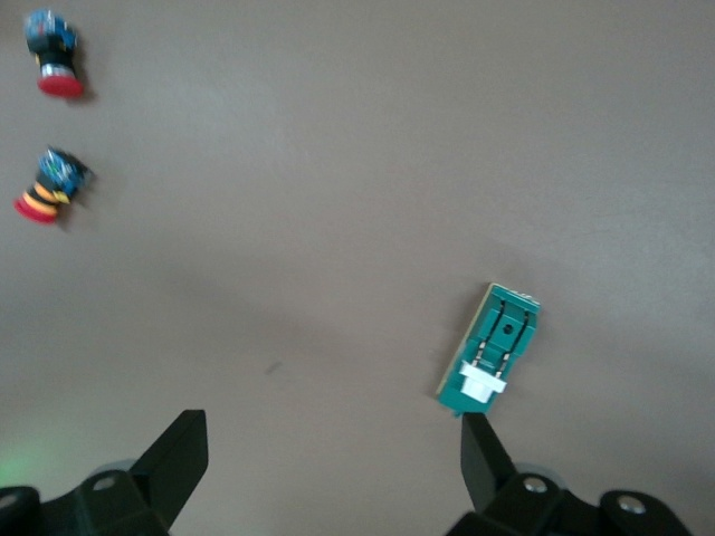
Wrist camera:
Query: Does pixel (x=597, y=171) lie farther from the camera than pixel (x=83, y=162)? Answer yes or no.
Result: No
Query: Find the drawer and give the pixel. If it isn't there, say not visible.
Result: not visible
